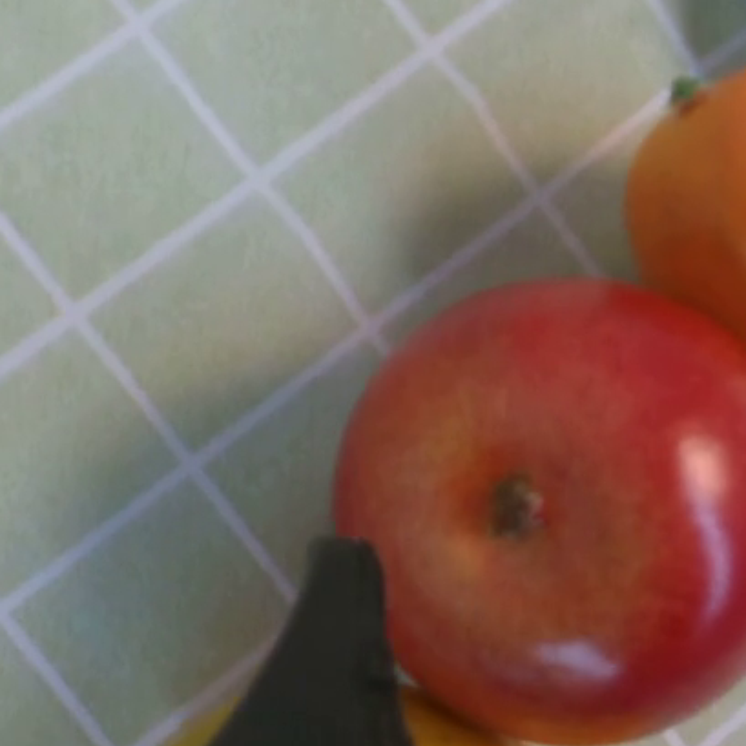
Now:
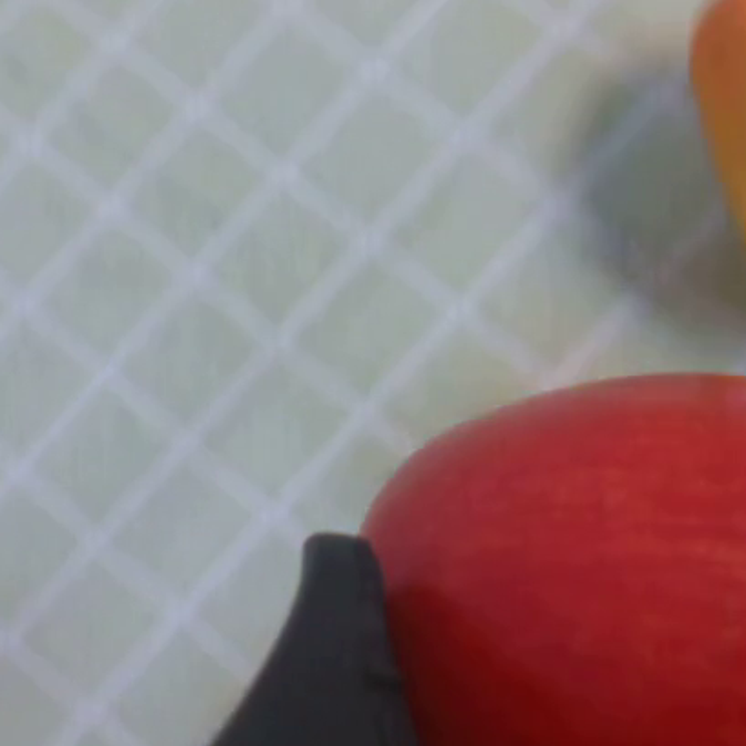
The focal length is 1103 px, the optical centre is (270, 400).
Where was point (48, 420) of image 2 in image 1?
out of view
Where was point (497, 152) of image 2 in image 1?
[302, 222]
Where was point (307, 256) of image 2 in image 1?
out of view
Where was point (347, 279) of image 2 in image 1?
[22, 362]
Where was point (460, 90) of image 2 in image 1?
[268, 107]
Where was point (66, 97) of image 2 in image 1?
out of view
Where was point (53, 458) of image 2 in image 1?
out of view
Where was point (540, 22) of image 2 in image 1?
[406, 43]
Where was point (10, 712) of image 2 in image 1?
out of view
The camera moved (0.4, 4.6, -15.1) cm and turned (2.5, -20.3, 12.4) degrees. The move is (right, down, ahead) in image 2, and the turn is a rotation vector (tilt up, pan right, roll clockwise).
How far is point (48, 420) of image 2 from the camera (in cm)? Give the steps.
Same point in image 1: out of view, so can't triangulate
Depth ~ 39.7 cm
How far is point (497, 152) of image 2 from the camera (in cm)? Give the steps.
Same point in image 1: (302, 222)
Lens distortion: small
Without the rotation = (302, 222) rotated by (-2.5, 20.3, -12.4) degrees = (672, 213)
Shift in x = 672 - 497 = 175 px
Pixels from centre = 672 - 270 = 402 px
Depth = (focal length * move right - pixels from centre * move ahead) / shift = (1103 * 0.4 - 402 * (-15.1)) / 175 = (441.2 - (-6070.2)) / 175 = 6511.4 / 175 = 37.2 cm
